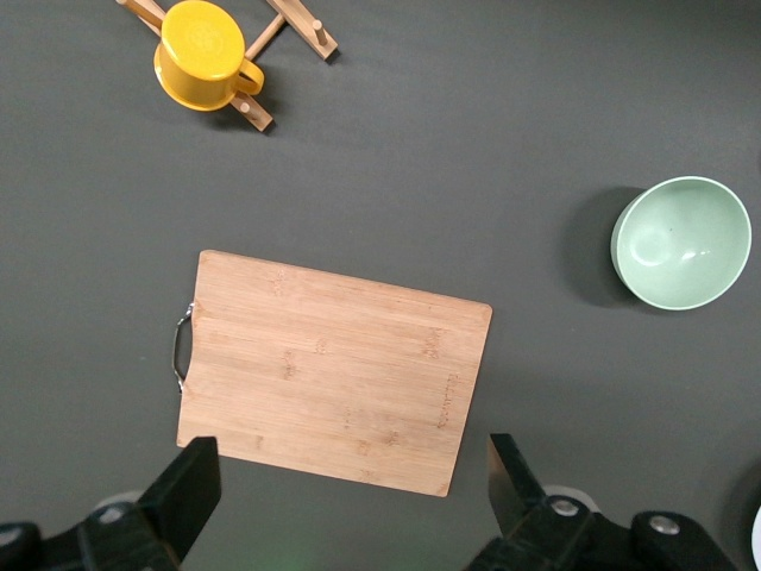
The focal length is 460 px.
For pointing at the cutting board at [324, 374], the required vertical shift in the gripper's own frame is down.
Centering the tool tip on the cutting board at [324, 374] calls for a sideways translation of 6.0 cm left.
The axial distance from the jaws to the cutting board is 36.7 cm.
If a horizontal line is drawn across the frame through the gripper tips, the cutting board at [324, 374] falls above it.
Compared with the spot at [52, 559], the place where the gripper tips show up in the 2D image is higher.
